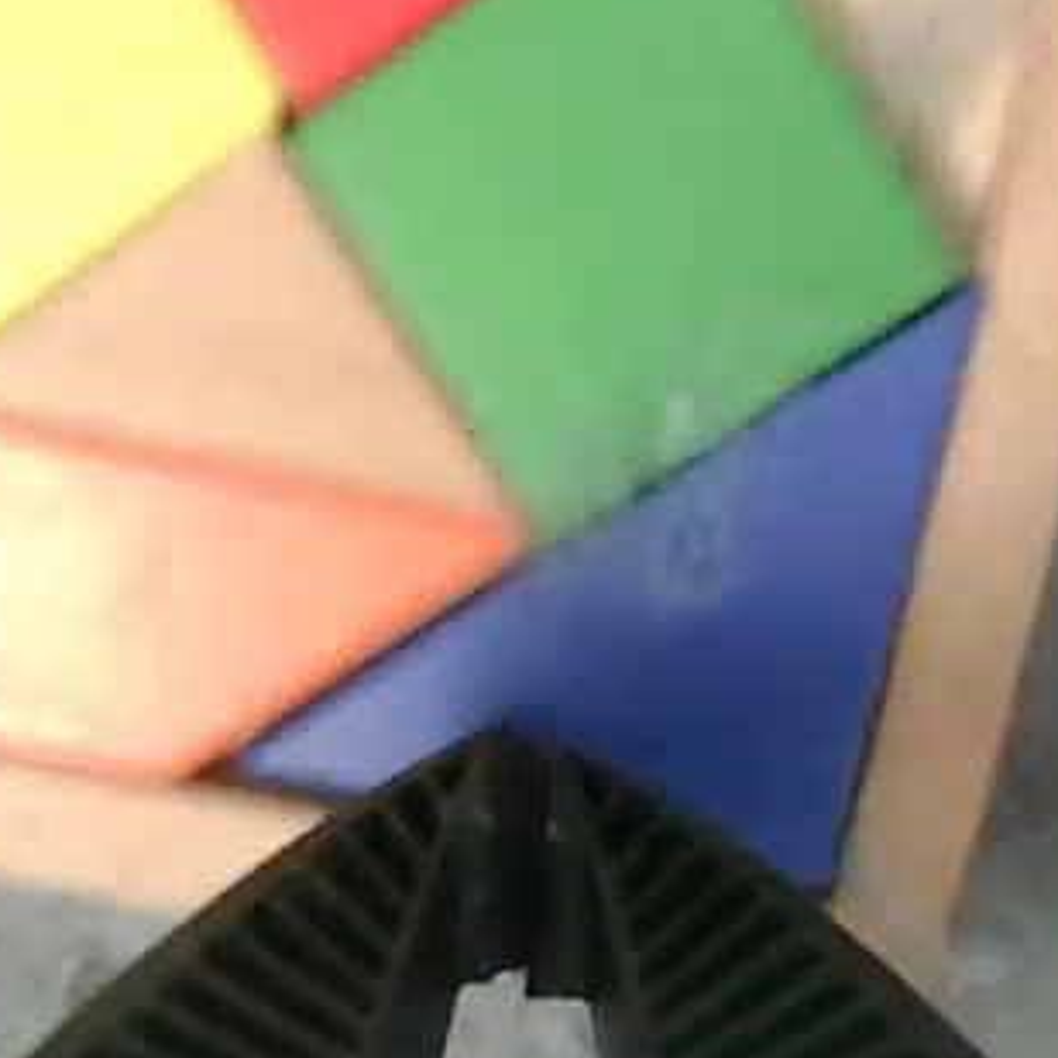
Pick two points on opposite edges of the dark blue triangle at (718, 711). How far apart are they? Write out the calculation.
True size ≈ 3.4 cm
Opposite edges: (597, 521), (829, 886)
Size in the image = sqrt((829 - 597)^2 + (886 - 521)^2) = 432 px
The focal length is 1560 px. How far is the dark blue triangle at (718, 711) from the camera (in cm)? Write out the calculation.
Distance = focal length * true size / size in the image = 1560 * 3.4 / 432 = 12.3 cm
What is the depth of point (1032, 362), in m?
0.114
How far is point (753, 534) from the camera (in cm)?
11.8
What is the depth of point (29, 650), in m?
0.123
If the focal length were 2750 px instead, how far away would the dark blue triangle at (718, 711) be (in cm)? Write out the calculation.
Distance = focal length * true size / size in the image = 2750 * 3.4 / 432 = 21.6 cm
